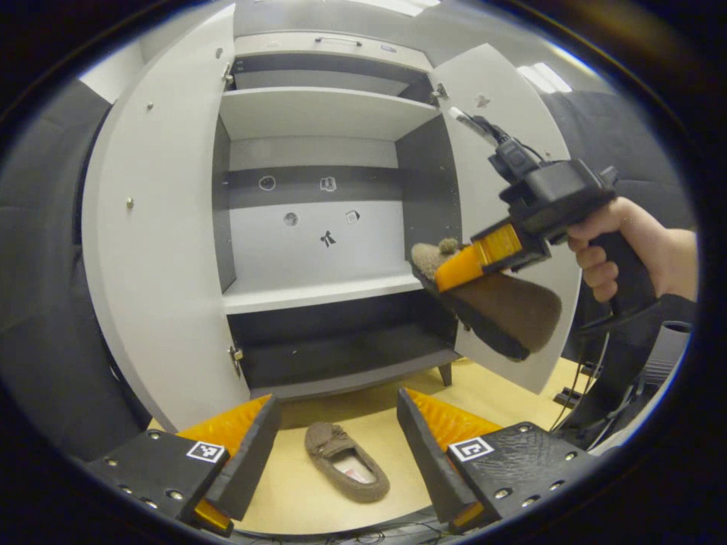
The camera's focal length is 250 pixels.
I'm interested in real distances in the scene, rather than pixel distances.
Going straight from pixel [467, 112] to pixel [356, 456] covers 79.8 cm.
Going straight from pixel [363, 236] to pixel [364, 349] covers 34.1 cm.
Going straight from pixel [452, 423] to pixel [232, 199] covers 63.8 cm.
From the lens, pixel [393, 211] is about 68.7 cm away.
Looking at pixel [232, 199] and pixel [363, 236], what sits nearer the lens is pixel [232, 199].
